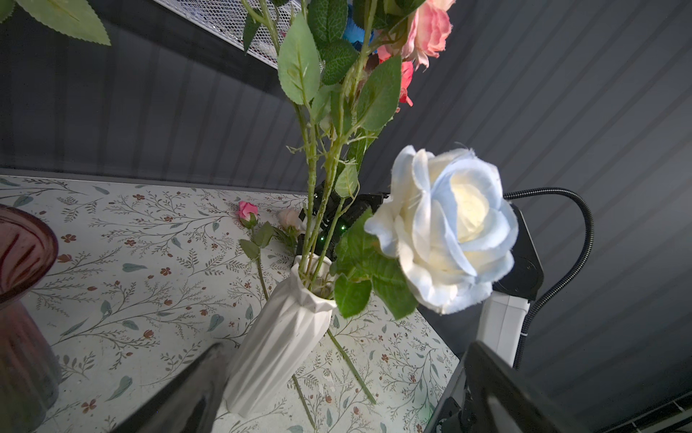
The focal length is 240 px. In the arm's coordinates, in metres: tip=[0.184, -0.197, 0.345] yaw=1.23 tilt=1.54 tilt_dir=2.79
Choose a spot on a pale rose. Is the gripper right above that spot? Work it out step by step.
Pale rose: at (443, 224)
Spot straight below the gripper: below the picture
Offset right in the picture ≈ 0.021 m
Offset up in the picture ≈ 0.034 m
Picture right, in the arm's axes = (cos(yaw), sin(yaw)) = (cos(1.23), sin(1.23)) = (0.334, 0.942)
Picture up, in the arm's axes = (-sin(yaw), cos(yaw)) = (-0.942, 0.334)
Move = offset right · picture right + offset up · picture up = 0.021 · (0.334, 0.942) + 0.034 · (-0.942, 0.334) = (-0.025, 0.031) m
New position = tip + move = (0.184, -0.197) + (-0.025, 0.031) = (0.159, -0.166) m
Length of the move = √((-0.025)² + 0.031²) = 0.040 m
Lined up (within 0.02 m)? 0.040 ≥ 0.02, so no
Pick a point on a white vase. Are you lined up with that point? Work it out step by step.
White vase: at (292, 323)
Spot straight below the gripper: below the picture
Offset right in the picture ≈ 0.016 m
Offset up in the picture ≈ 0.119 m
Picture right, in the arm's axes = (cos(yaw), sin(yaw)) = (cos(1.23), sin(1.23)) = (0.334, 0.942)
Picture up, in the arm's axes = (-sin(yaw), cos(yaw)) = (-0.942, 0.334)
Move = offset right · picture right + offset up · picture up = 0.016 · (0.334, 0.942) + 0.119 · (-0.942, 0.334) = (-0.107, 0.055) m
New position = tip + move = (0.184, -0.197) + (-0.107, 0.055) = (0.077, -0.142) m
Length of the move = √((-0.107)² + 0.055²) = 0.120 m
Lined up (within 0.02 m)? 0.120 ≥ 0.02, so no
